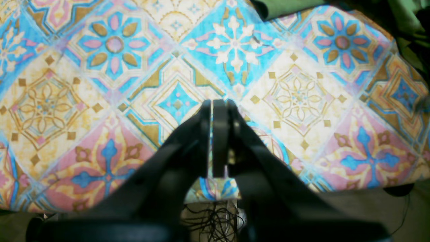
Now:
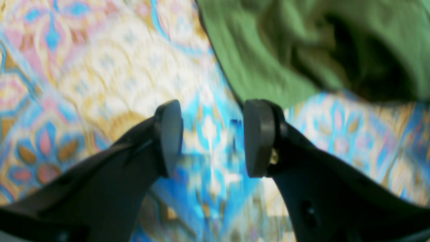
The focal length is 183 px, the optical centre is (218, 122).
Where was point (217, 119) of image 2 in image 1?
[240, 19]
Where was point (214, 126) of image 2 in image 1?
[238, 23]
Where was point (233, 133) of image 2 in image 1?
[253, 29]
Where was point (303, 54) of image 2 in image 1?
out of view
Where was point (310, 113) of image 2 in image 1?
[314, 19]
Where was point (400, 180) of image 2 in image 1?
[396, 74]
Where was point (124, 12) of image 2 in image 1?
out of view
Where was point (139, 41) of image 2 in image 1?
out of view
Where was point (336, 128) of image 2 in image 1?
[337, 30]
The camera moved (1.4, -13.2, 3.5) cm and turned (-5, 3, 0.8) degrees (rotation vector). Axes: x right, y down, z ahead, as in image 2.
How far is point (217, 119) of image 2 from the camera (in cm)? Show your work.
In image 1: (240, 19)
Lens distortion: small
Corrected for the turn = (240, 19) rotated by (5, -3, -0.8) degrees = (230, -3)
Parallax in y = -3 - 119 = -122 px
Pixels from centre = -3 - 122 = -125 px
Depth = (focal length * move down - pixels from centre * move ahead) / parallax = (183 * (-13.2) - (-125) * 3.5) / (-122) = (-2415.6 - (-437.5)) / (-122) = -1978.1 / (-122) = 16.2 cm
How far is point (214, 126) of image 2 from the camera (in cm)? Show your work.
In image 1: (238, 23)
Lens distortion: small
Corrected for the turn = (238, 23) rotated by (5, -3, -0.8) degrees = (228, 2)
Parallax in y = 2 - 126 = -124 px
Pixels from centre = 2 - 122 = -120 px
Depth = (focal length * move down - pixels from centre * move ahead) / parallax = (183 * (-13.2) - (-120) * 3.5) / (-124) = (-2415.6 - (-420)) / (-124) = -1995.6 / (-124) = 16.1 cm
